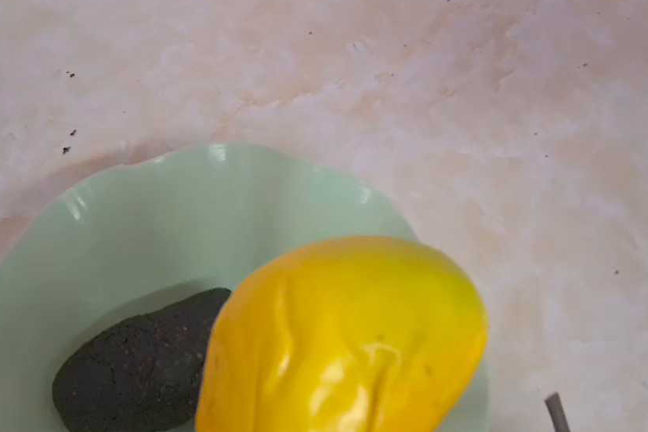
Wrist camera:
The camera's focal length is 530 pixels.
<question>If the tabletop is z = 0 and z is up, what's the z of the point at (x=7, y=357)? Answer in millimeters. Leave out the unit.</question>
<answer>48</answer>
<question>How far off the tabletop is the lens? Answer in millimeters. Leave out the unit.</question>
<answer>278</answer>
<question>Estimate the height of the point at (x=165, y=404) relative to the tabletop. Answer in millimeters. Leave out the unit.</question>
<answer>37</answer>
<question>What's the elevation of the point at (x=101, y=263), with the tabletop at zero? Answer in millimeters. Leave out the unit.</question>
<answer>43</answer>
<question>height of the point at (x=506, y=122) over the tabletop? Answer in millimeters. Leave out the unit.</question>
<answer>0</answer>
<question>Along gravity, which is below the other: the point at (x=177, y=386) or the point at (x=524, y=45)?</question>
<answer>point at (x=524, y=45)</answer>
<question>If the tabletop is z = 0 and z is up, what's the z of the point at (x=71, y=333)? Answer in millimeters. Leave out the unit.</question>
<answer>32</answer>
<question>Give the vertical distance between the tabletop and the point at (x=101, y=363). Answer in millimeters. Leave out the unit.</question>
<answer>46</answer>
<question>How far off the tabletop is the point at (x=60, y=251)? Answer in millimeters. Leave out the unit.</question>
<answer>56</answer>
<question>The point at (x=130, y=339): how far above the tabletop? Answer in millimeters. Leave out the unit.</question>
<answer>46</answer>
